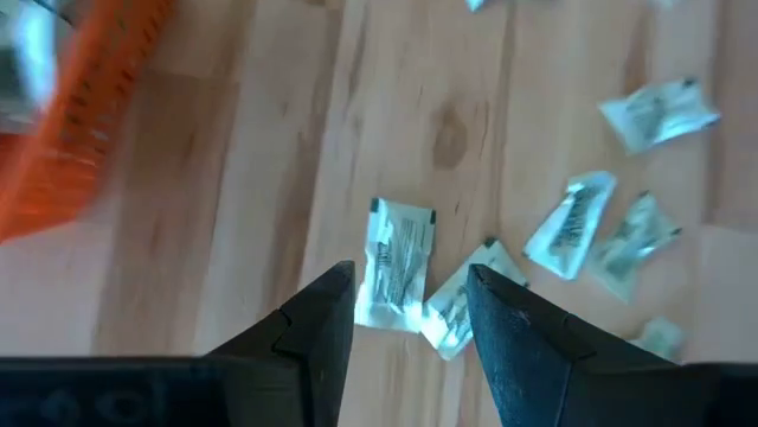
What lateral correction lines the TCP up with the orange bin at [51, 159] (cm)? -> Left 12.6 cm.
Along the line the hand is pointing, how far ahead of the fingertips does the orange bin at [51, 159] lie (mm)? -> 35 mm.
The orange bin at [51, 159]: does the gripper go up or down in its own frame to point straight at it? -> Up.
